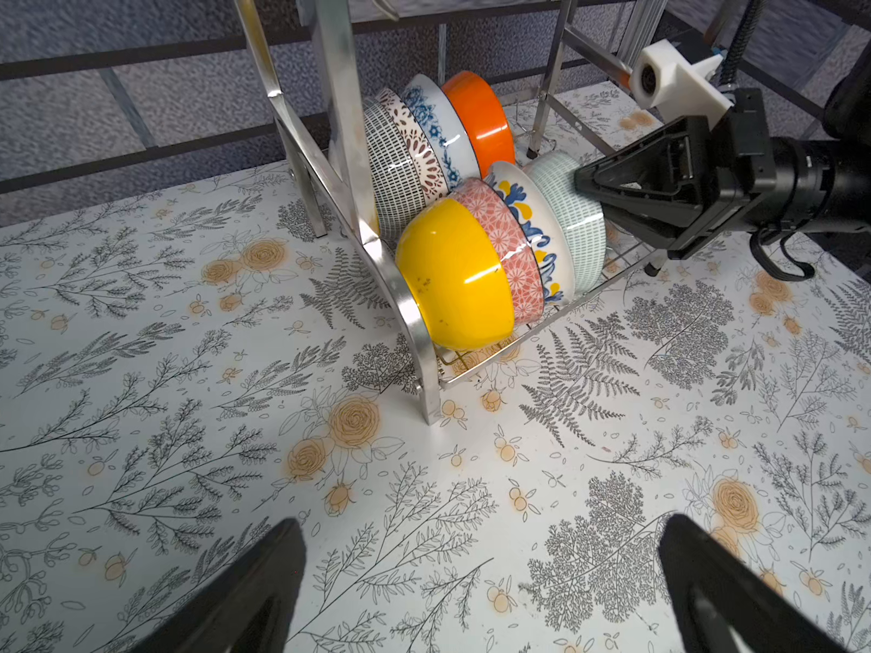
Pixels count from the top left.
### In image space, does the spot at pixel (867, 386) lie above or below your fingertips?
Above

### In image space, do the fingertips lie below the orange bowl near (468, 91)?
Yes

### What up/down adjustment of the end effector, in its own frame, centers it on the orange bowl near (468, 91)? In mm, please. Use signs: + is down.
-112

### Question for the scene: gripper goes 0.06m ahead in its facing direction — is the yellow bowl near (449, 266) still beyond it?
Yes

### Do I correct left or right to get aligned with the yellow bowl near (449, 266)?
left

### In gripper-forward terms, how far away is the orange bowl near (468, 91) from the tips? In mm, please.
297

